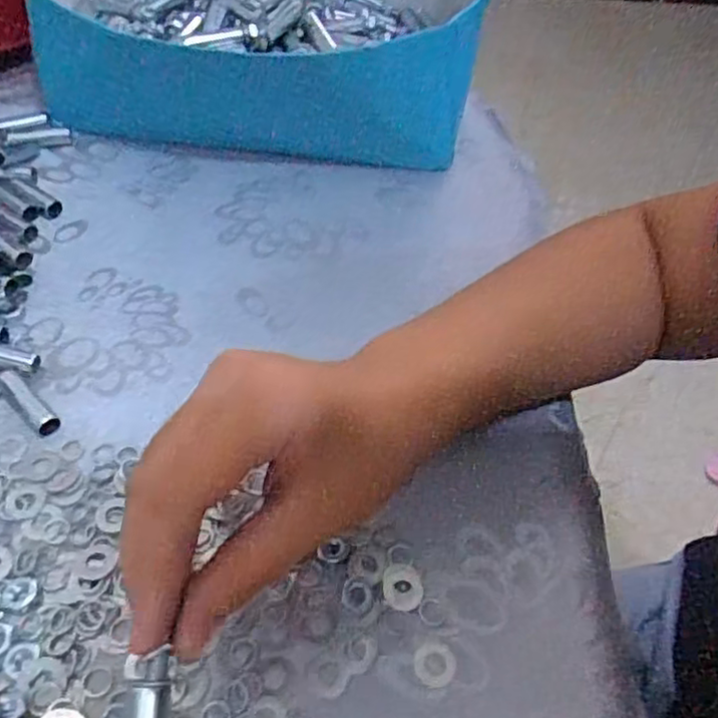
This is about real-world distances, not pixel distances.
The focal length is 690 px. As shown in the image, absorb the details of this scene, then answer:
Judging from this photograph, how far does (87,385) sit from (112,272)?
0.082m

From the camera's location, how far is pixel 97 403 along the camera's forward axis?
0.336m

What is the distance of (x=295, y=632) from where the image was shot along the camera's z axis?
0.887ft

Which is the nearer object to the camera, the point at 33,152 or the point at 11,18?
the point at 33,152

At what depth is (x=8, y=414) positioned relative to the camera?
0.328 metres

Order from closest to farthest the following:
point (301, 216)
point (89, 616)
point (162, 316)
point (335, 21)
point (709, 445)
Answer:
1. point (89, 616)
2. point (162, 316)
3. point (301, 216)
4. point (335, 21)
5. point (709, 445)

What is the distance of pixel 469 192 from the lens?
0.472 metres

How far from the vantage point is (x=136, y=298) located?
0.383 m

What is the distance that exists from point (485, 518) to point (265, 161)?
28.5 centimetres

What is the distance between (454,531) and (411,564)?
25mm

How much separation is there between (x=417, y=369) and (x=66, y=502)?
0.167m

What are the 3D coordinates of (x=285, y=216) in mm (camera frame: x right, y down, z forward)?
(-46, -89, 429)

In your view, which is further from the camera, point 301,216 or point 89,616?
point 301,216

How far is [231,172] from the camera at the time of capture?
460 millimetres

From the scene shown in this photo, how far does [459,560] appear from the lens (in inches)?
11.48

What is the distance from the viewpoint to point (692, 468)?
1178mm

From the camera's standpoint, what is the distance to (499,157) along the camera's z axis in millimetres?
502

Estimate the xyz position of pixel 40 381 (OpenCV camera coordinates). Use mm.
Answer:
(-158, 11, 342)

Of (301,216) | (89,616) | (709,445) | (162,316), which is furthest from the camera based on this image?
(709,445)

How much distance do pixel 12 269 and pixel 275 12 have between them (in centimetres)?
24.4

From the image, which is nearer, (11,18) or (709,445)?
(11,18)

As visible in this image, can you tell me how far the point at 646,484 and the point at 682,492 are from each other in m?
0.059

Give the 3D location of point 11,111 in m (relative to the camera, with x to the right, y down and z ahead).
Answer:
(-0.242, -0.172, 0.481)
